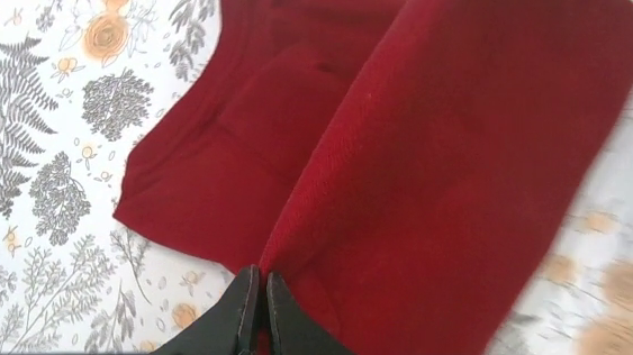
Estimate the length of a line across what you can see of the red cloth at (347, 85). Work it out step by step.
Real span ≈ 26.8 cm
Edge pixels: (223, 17), (565, 206)
Span in pixels = √((565 − 223)² + (206 − 17)²) = 391 px
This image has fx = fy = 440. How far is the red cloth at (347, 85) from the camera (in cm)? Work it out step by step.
Distance from the camera = focal length × real span ÷ span in pixels = 440 × 26.8 ÷ 391 = 30.2 cm
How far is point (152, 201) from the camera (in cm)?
32.9
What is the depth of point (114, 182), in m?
0.346
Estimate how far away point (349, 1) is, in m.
0.310
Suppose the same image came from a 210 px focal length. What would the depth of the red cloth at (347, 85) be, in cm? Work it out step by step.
Distance from the camera = focal length × real span ÷ span in pixels = 210 × 26.8 ÷ 391 = 14.4 cm
